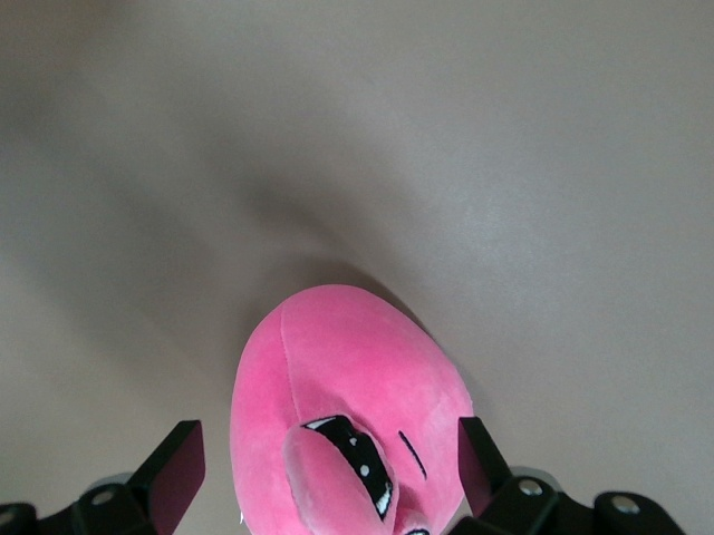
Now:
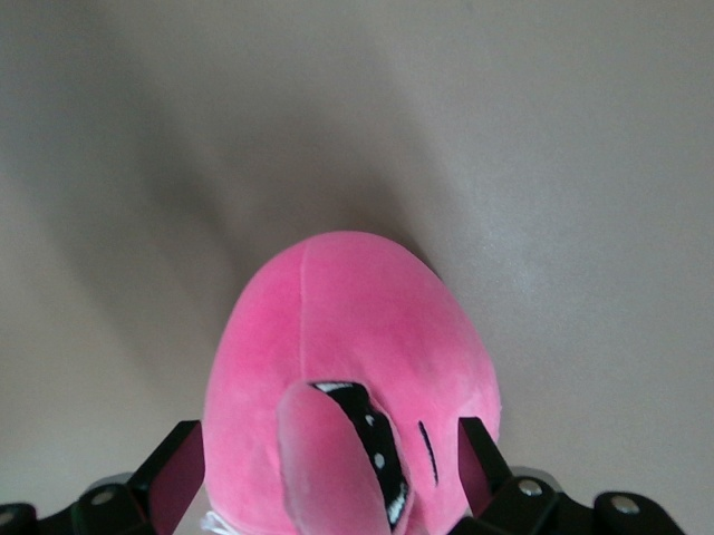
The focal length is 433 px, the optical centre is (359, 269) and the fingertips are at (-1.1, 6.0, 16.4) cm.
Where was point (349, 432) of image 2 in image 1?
[335, 455]
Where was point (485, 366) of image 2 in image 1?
[448, 372]
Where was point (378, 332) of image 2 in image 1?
[351, 370]
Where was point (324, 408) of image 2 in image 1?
[314, 442]
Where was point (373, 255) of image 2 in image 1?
[336, 307]
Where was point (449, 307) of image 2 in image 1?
[406, 333]
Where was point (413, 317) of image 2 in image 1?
[376, 351]
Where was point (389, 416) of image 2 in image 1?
[371, 433]
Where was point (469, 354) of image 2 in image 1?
[430, 368]
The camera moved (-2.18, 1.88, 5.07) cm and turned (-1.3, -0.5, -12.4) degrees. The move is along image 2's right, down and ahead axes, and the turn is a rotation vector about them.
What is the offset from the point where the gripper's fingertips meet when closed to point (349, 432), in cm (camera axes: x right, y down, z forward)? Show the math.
Same point in image 1: (335, 455)
Lens distortion: small
With the camera's turn undone = (335, 455) rotated by (1.3, 0.5, 12.4) degrees = (301, 434)
Parallax in x = 301 - 349 = -48 px
Pixels from centre = 301 - 359 = -58 px
Depth = (focal length * move right - pixels from centre * move ahead) / parallax = (433 * (-2.18) - (-58) * 5.07) / (-48) = (-943.94 - (-294.06)) / (-48) = -649.88 / (-48) = 13.5 cm
Right of the camera = (x - centre x) * depth / focal length = (349 - 359) * 13.5 / 433 = -0.3 cm
Down from the camera = (y - centre y) * depth / focal length = (432 - 269) * 13.5 / 433 = 5.1 cm
Offset = (right, down, depth) - fingertips = (-0.3, 5.1, 13.5) - (-1.1, 6.0, 16.4) = (0.8, -0.9, -2.9) cm
Between the fingers? maybe
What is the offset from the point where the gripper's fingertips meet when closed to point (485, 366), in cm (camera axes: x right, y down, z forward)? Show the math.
Same point in image 1: (448, 372)
Lens distortion: small
With the camera's turn undone = (448, 372) rotated by (1.3, 0.5, 12.4) degrees = (428, 379)
Parallax in x = 428 - 485 = -57 px
Pixels from centre = 428 - 359 = 69 px
Depth = (focal length * move right - pixels from centre * move ahead) / parallax = (433 * (-2.18) - 69 * 5.07) / (-57) = (-943.94 - 349.83) / (-57) = -1293.77 / (-57) = 22.7 cm
Right of the camera = (x - centre x) * depth / focal length = (485 - 359) * 22.7 / 433 = 6.6 cm
Down from the camera = (y - centre y) * depth / focal length = (366 - 269) * 22.7 / 433 = 5.1 cm
Offset = (right, down, depth) - fingertips = (6.6, 5.1, 22.7) - (-1.1, 6.0, 16.4) = (7.7, -0.9, 6.3) cm
Between the fingers? no
